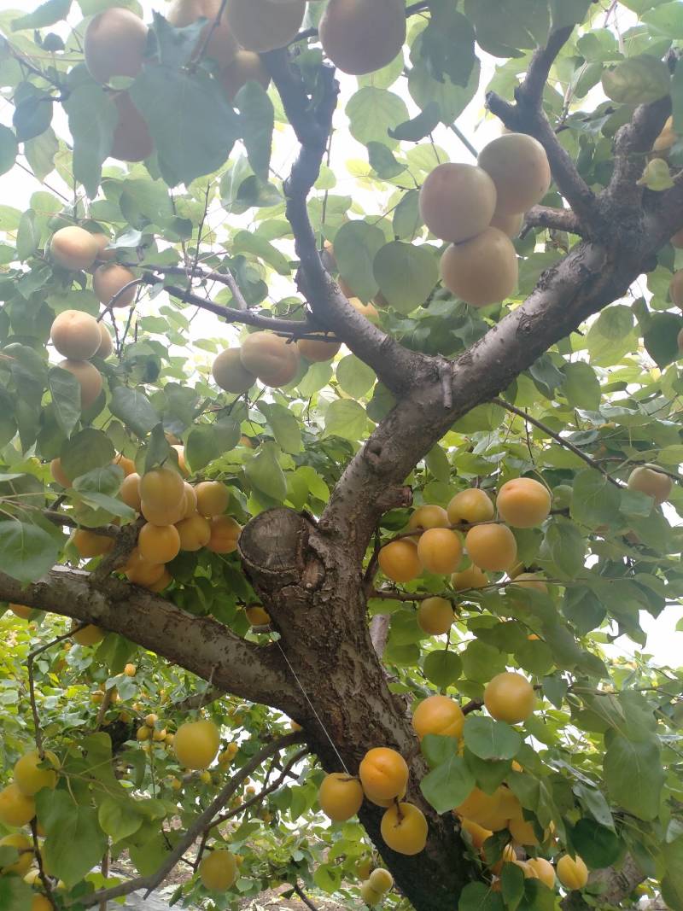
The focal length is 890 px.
In this image, the depth of the apricot fruit at (516,172) is roughly 59.8 cm.
In the depth comparison of the green leaf at (186,121) and the yellow apricot at (523,503), the closer one is the green leaf.
distance from the green leaf at (186,121) to the ripe apricot at (481,268) is roughly 25.5 cm
The camera is separated from the thin wire by 74.8 cm.
The z-distance from the camera to the ripe apricot at (481,268) is 62.1 cm.
Between the cluster of apricots at (477,541) and the surface at (475,240), the greater distance from the camera belongs to the cluster of apricots at (477,541).
In the depth comparison of the surface at (197,113) and the surface at (211,533), the closer one is the surface at (197,113).
